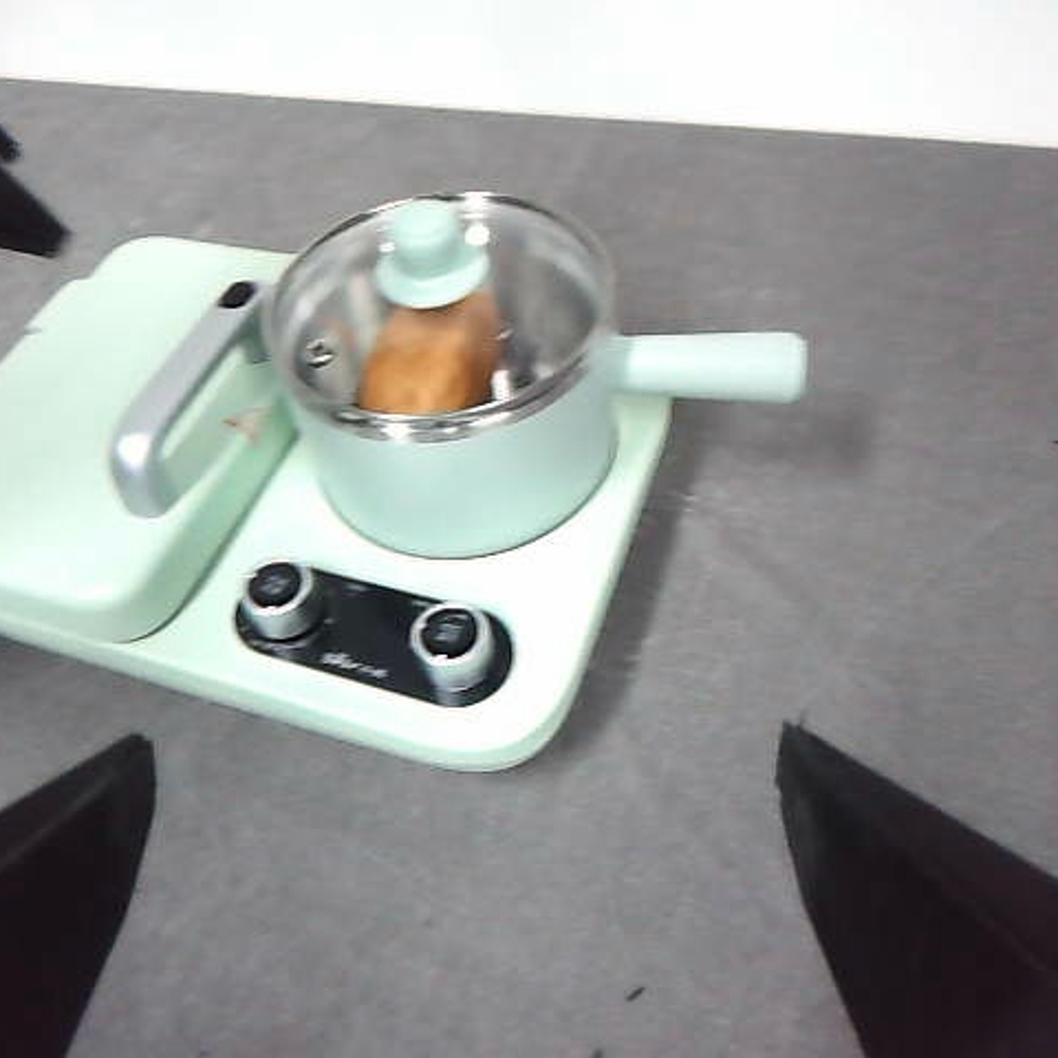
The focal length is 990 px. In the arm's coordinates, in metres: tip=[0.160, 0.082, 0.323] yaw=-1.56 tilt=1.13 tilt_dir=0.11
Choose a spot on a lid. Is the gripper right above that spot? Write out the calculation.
Lid: pixel (527, 287)
Going straight down, the gripper lands: below the picture
Error right in the picture ≈ -0.003 m
Error up in the picture ≈ 0.347 m
Picture right, in the arm's axes = (cos(yaw), sin(yaw)) = (cos(-1.56), sin(-1.56)) = (0.011, -1.000)
Picture up, in the arm's axes = (-sin(yaw), cos(yaw)) = (1.000, 0.011)
Move = error right * picture right + error up * picture up = -0.003 * (0.011, -1.000) + 0.347 * (1.000, 0.011) = (0.347, 0.007) m
New position = tip + move = (0.160, 0.082) + (0.347, 0.007) = (0.507, 0.089) m
Distance to move = sqrt(0.347^2 + 0.007^2) = 0.347 m
Lined up (within 0.02 m)? 0.347 >= 0.02, so no
